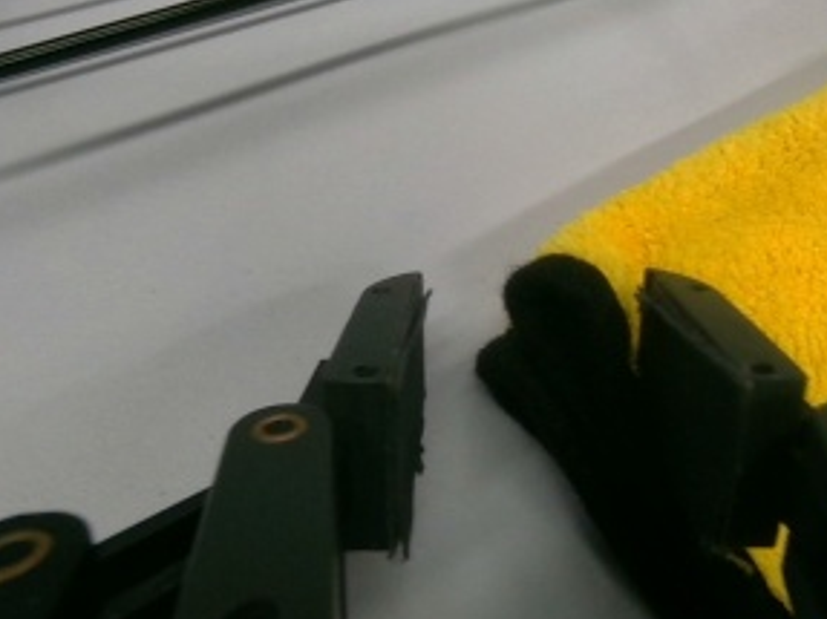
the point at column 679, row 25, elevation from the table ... 0 mm
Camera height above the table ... 108 mm
